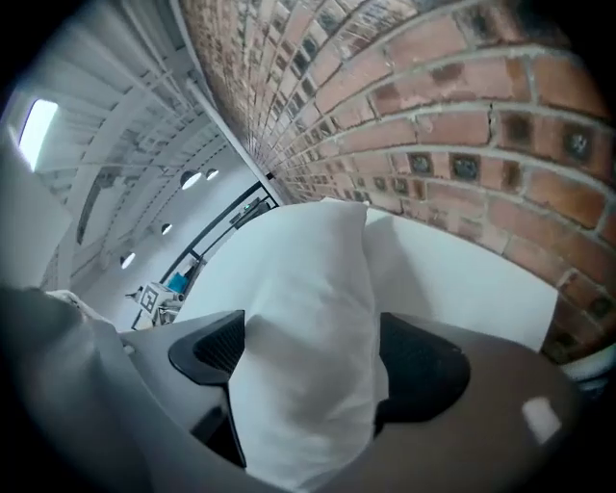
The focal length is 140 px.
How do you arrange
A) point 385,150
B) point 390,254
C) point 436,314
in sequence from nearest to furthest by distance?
1. point 436,314
2. point 385,150
3. point 390,254

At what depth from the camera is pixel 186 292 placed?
1.15 m

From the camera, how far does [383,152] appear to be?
0.26 metres

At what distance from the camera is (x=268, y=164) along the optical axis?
1.49 meters

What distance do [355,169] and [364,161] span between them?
0.183ft

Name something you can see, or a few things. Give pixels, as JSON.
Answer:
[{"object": "puffy cushion", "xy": [308, 318]}]

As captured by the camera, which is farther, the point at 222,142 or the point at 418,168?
the point at 222,142

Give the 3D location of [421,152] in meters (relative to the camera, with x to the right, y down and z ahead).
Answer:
(0.189, -0.155, 0.187)

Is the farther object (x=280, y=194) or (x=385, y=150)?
(x=280, y=194)

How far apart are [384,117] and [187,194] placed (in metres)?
5.85

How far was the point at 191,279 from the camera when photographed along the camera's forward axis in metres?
1.31

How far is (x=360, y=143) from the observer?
11.60 inches

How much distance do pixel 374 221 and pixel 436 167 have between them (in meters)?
0.23

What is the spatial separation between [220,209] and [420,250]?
5643 millimetres

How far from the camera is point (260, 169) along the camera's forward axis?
1.53m

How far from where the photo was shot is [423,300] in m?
0.20

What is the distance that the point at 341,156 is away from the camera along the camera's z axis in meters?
0.39

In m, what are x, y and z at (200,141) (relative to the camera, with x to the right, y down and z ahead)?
(-3.107, -2.917, 3.038)
